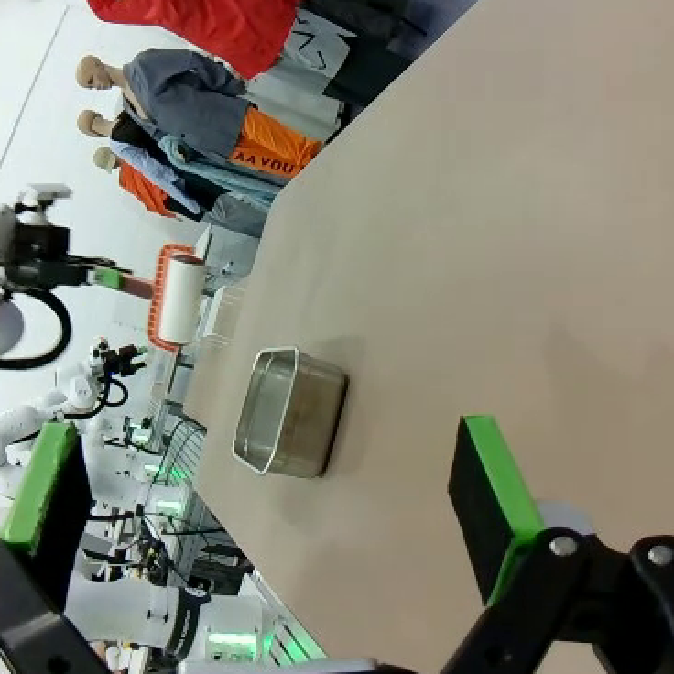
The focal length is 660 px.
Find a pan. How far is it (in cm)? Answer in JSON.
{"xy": [295, 409], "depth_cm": 59.0}
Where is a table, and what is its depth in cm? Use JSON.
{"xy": [574, 174], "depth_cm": 37.4}
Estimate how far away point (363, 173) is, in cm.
79.4
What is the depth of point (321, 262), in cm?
84.7
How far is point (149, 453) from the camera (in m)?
3.157
